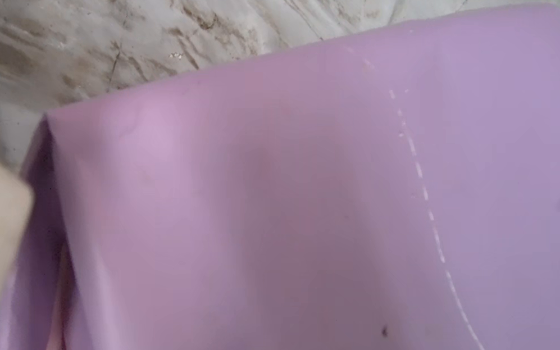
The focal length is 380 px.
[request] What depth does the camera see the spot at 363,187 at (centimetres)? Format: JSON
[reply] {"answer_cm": 11.5}
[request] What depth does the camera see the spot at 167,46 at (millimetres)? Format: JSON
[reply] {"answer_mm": 175}
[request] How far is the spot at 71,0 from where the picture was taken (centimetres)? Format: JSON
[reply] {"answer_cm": 15.2}
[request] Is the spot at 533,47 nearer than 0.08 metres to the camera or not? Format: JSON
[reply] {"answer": false}
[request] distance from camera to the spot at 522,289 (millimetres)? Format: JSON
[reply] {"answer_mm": 147}
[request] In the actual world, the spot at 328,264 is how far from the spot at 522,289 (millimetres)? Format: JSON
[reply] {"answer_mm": 76}
